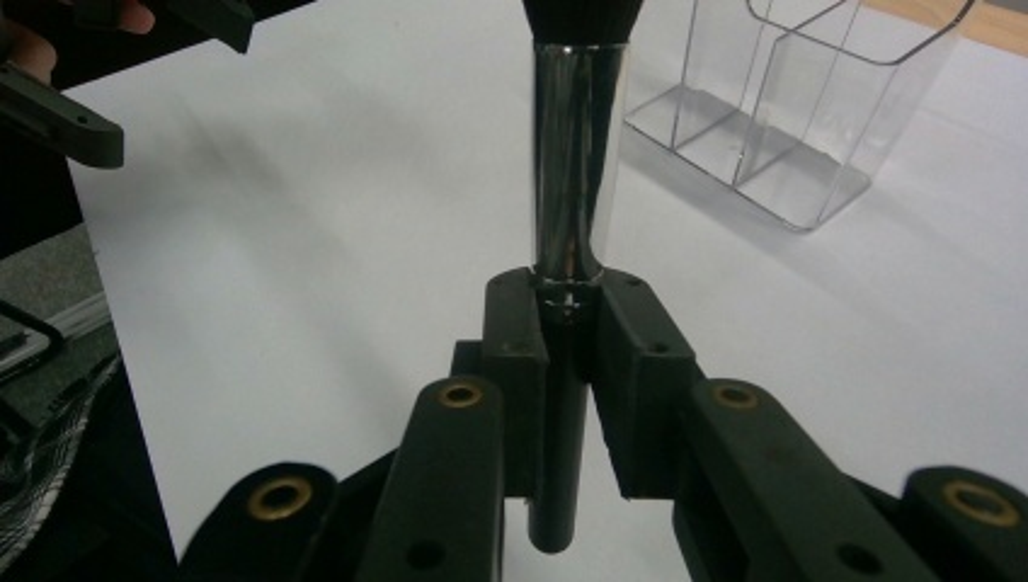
Work out how long the silver ferrule @ (x=580, y=71) is.

4.2 cm

What's the actual width across the silver ferrule @ (x=580, y=71)?

1.3 cm

the organizer @ (x=784, y=115) or the silver ferrule @ (x=580, y=71) nearer to camera

the silver ferrule

